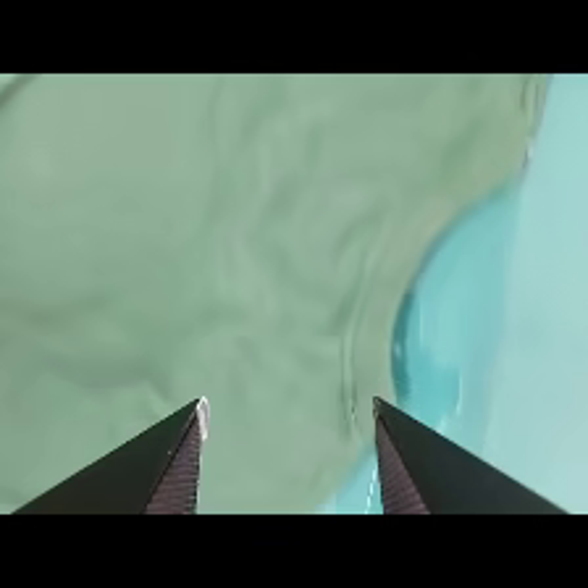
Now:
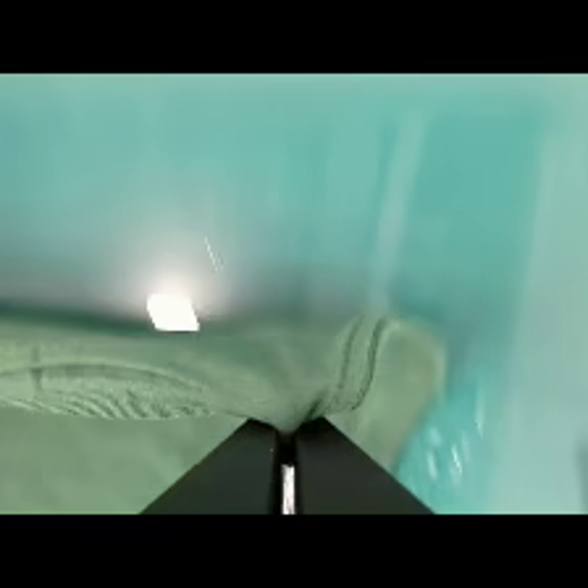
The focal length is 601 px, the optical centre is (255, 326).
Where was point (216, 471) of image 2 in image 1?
on the gripper
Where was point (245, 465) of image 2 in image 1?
on the gripper
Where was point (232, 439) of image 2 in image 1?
on the gripper
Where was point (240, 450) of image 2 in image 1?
on the gripper
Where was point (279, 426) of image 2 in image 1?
on the gripper
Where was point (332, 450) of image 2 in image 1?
on the gripper
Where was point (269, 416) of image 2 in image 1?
on the gripper
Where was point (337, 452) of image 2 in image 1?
on the gripper
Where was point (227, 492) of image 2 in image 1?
on the gripper
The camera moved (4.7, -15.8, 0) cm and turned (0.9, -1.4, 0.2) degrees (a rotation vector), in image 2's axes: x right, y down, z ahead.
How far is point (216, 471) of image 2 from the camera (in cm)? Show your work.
Match in image 1: it moves with the camera, so can't triangulate
Estimated depth ≈ 12.0 cm
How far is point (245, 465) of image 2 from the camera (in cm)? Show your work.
Match in image 1: it moves with the camera, so can't triangulate
Estimated depth ≈ 12.3 cm
